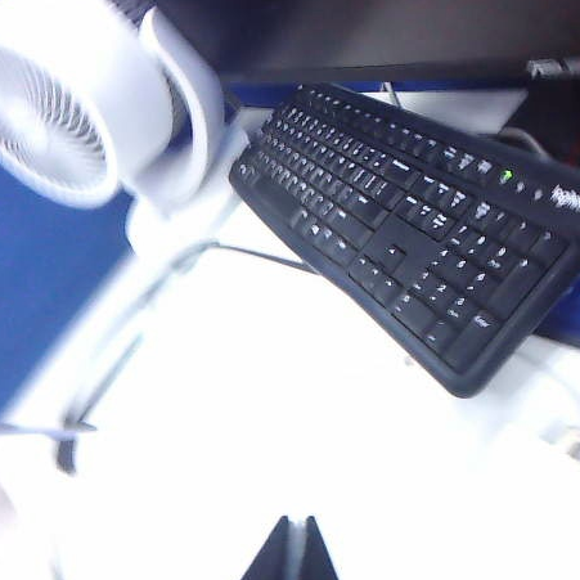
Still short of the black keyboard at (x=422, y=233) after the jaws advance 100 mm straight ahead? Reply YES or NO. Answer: YES.
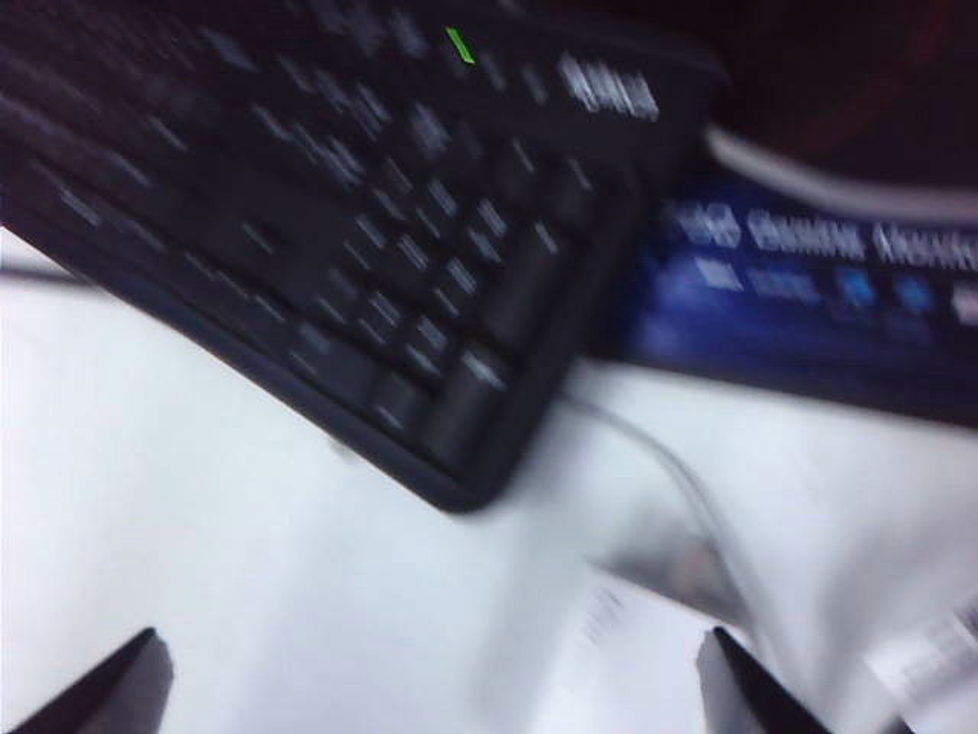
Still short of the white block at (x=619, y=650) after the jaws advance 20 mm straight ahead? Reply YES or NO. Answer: YES.
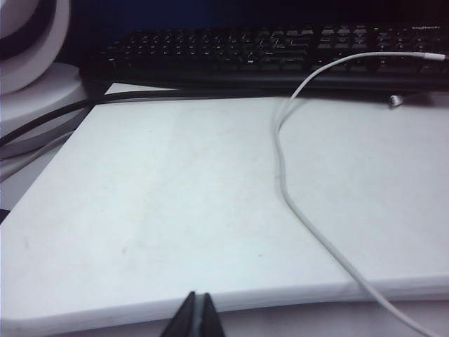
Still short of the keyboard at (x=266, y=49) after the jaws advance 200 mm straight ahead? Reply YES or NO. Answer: YES.
